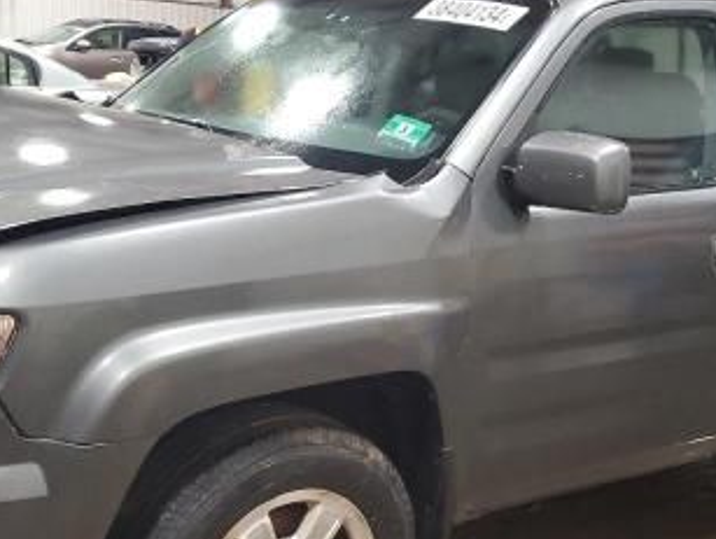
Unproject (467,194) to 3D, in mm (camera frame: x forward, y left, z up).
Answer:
(2630, -244, 165)

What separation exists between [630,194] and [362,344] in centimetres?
92

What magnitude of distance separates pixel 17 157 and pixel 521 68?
1.16 meters

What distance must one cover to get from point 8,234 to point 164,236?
28cm

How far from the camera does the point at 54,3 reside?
23590mm

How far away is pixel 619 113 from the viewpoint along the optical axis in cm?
304

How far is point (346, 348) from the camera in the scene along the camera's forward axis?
7.92 feet

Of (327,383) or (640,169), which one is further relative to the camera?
(640,169)

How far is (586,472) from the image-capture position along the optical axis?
303 cm

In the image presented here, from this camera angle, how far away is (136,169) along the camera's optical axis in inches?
97.4

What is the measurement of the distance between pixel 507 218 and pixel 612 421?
2.26 ft

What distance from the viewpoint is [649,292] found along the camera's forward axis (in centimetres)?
298

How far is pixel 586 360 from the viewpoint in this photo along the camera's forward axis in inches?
114

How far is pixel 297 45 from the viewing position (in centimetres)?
336

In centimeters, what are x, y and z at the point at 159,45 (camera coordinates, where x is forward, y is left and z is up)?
(481, 79, 89)

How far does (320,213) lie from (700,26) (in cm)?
142

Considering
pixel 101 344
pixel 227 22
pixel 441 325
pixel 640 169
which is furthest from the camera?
pixel 227 22

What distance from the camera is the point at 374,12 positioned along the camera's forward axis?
330 cm

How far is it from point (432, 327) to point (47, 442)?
0.86 m

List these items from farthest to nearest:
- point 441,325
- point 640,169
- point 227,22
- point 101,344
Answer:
point 227,22 → point 640,169 → point 441,325 → point 101,344

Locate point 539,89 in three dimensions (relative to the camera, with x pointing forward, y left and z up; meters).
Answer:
(2.81, -0.43, 0.42)

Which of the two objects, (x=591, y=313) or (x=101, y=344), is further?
(x=591, y=313)
